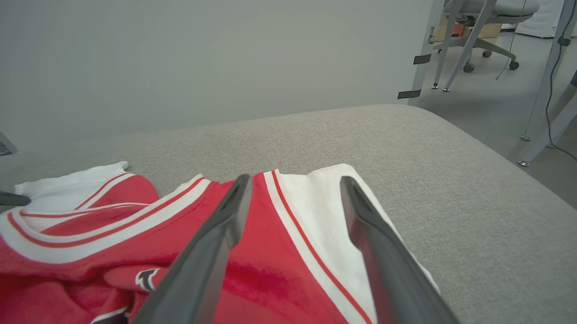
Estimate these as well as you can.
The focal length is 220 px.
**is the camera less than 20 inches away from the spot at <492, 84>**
nope

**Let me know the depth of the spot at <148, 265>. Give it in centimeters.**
Around 14.0 centimeters.

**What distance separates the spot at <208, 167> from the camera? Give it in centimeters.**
Somewhere near 27.2 centimeters.

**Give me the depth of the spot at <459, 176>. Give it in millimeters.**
I'd estimate 236 millimeters.

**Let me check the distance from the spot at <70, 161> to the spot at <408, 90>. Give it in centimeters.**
Somewhere around 74.8 centimeters.

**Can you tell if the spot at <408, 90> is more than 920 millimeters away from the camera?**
nope

